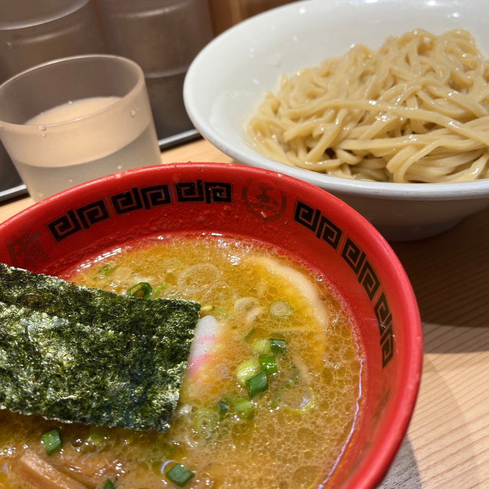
* **the chopped green onion at pixel <204, 422> grip opening:** 10 mm
* **depth to the chopped green onion at pixel <204, 422>:** 223 mm
